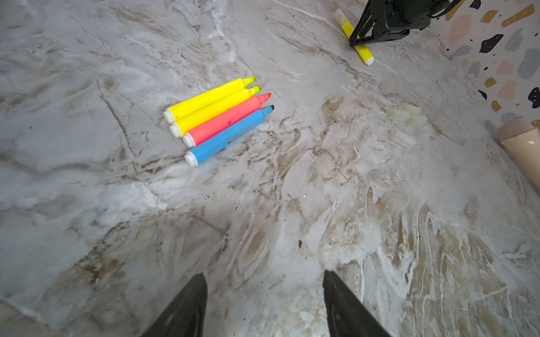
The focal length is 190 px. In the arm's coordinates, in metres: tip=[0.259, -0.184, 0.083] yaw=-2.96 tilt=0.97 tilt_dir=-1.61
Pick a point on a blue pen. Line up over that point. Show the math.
Blue pen: at (218, 142)
Where the gripper would land: (237, 284)
Gap right in the picture ≈ -0.030 m
Gap up in the picture ≈ 0.117 m
Picture right, in the arm's axes = (cos(yaw), sin(yaw)) = (cos(-2.96), sin(-2.96)) = (-0.984, -0.181)
Picture up, in the arm's axes = (-sin(yaw), cos(yaw)) = (0.181, -0.984)
Move = gap right × picture right + gap up × picture up = -0.030 × (-0.984, -0.181) + 0.117 × (0.181, -0.984) = (0.051, -0.110) m
New position = tip + move = (0.259, -0.184) + (0.051, -0.110) = (0.310, -0.294) m
Distance to move = √(0.051² + (-0.110)²) = 0.121 m
Lined up before the move (within 0.02 m)? 0.121 ≥ 0.02, so no
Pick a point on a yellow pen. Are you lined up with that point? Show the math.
Yellow pen: at (190, 106)
Where the gripper would land: (237, 284)
Gap right in the picture ≈ -0.061 m
Gap up in the picture ≈ 0.153 m
Picture right, in the arm's axes = (cos(yaw), sin(yaw)) = (cos(-2.96), sin(-2.96)) = (-0.984, -0.181)
Picture up, in the arm's axes = (-sin(yaw), cos(yaw)) = (0.181, -0.984)
Move = gap right × picture right + gap up × picture up = -0.061 × (-0.984, -0.181) + 0.153 × (0.181, -0.984) = (0.088, -0.140) m
New position = tip + move = (0.259, -0.184) + (0.088, -0.140) = (0.347, -0.324) m
Distance to move = √(0.088² + (-0.140)²) = 0.165 m
Lined up (within 0.02 m)? 0.165 ≥ 0.02, so no
